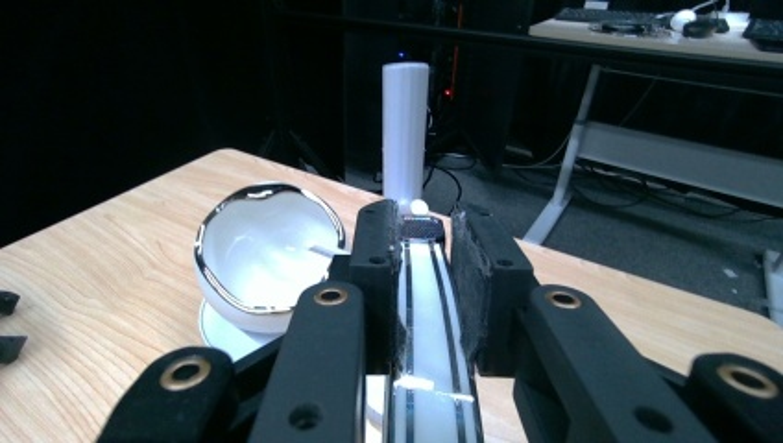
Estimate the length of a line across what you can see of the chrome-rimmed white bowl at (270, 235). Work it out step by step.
True size: about 12.5 cm
Edge pixels: (218, 310), (307, 190)
Size in the image = sqrt((307 - 218)^2 + (310 - 190)^2) = 149 px
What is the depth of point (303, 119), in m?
1.580
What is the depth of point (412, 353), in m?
0.079
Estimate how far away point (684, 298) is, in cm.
41.0
